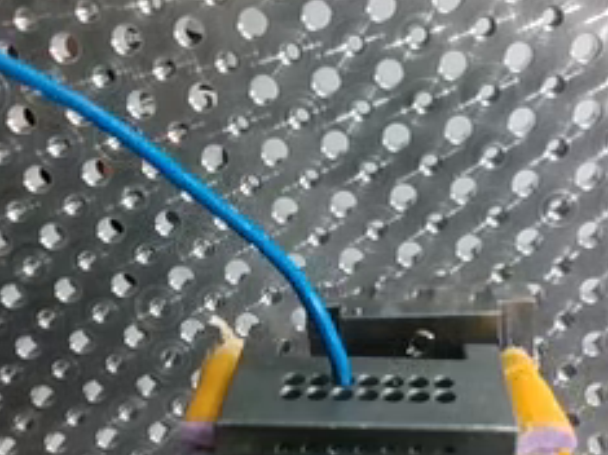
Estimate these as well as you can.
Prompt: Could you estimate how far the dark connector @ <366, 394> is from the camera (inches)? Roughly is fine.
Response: Approximately 5 inches

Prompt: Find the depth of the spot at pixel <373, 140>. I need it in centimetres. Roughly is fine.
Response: Approximately 25 centimetres

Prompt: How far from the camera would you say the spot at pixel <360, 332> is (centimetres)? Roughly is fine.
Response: Approximately 14 centimetres

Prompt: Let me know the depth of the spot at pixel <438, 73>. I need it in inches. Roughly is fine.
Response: Approximately 10 inches

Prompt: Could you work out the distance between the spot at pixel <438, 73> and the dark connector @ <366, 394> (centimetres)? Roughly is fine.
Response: Approximately 15 centimetres

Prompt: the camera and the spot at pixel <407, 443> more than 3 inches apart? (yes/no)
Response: Yes

